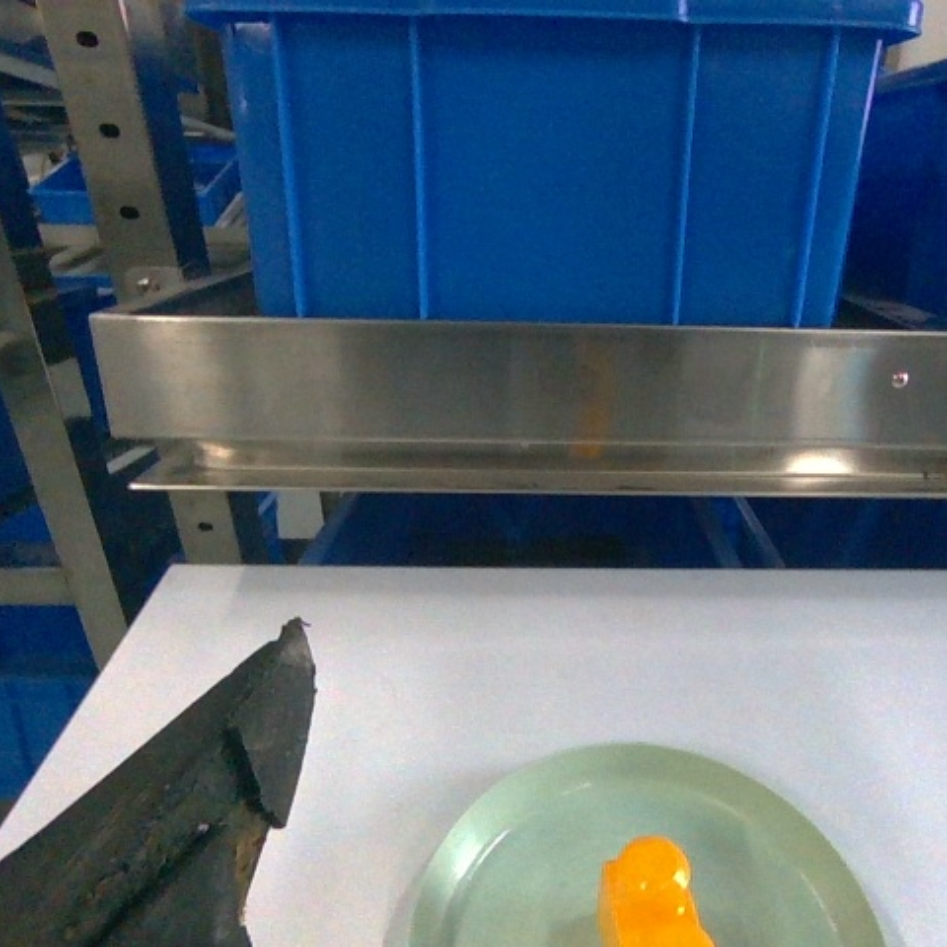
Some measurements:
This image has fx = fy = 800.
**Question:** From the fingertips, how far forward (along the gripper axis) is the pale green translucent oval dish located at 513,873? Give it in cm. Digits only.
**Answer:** 13.4

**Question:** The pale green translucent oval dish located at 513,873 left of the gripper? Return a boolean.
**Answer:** True

